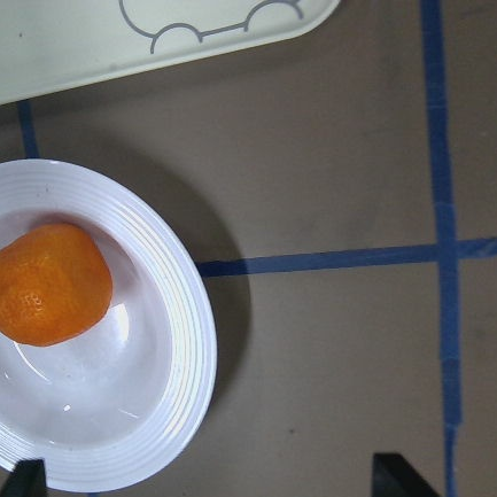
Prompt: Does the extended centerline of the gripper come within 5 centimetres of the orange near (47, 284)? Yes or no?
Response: no

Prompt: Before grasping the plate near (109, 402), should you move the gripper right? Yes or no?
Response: no

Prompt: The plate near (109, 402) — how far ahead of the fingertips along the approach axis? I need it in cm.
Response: 20.5 centimetres in the pointing direction.

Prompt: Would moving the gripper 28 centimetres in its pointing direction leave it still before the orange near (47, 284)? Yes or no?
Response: no

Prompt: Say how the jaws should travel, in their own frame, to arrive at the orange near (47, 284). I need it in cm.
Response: Go 7.9 centimetres left, 4.1 centimetres up and 14.1 centimetres forward.

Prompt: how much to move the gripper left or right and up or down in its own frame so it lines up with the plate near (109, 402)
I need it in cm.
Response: In the gripper's own frame, pointing the fingers straight at the plate near (109, 402) calls for a shift of 5.2 centimetres left and 4.9 centimetres down.

